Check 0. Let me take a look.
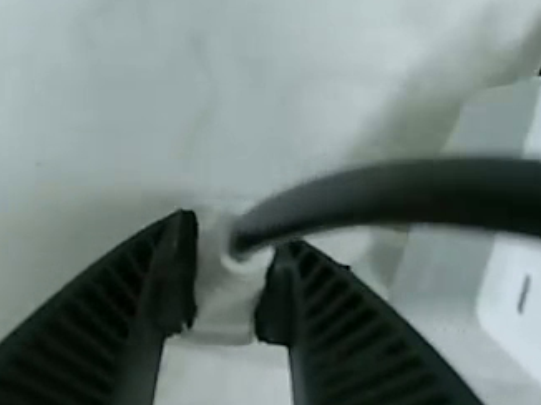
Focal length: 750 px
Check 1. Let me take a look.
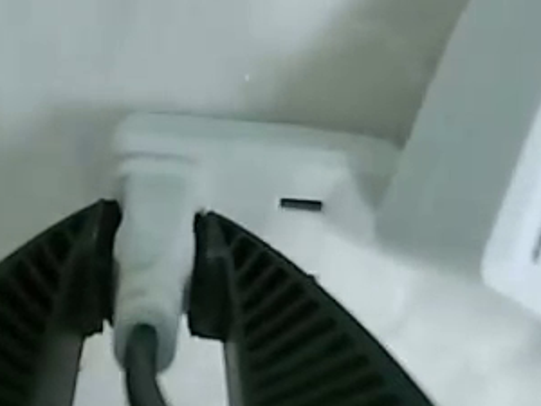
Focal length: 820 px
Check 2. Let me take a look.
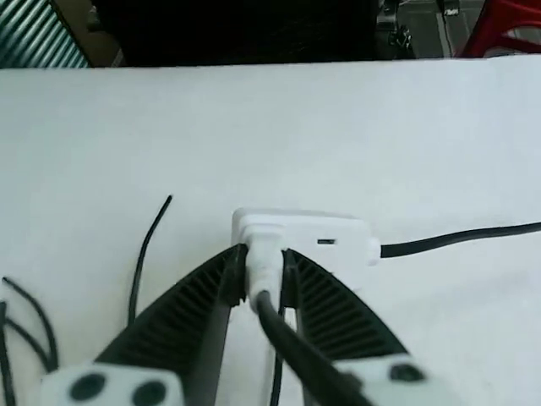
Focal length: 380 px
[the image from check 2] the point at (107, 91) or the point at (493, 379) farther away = The point at (107, 91).
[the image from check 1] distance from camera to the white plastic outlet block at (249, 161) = 5.1 inches.
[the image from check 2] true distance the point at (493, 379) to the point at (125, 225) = 9.6 inches.
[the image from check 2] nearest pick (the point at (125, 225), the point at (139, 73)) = The point at (125, 225).
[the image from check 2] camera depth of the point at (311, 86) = 12.8 inches.
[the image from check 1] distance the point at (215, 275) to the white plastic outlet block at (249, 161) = 0.8 inches.
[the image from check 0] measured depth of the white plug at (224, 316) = 5.1 inches.
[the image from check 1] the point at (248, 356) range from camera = 4.1 inches.
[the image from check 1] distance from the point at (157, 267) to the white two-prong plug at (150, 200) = 0.4 inches.
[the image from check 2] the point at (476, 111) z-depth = 11.4 inches.
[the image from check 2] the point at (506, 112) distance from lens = 11.3 inches.
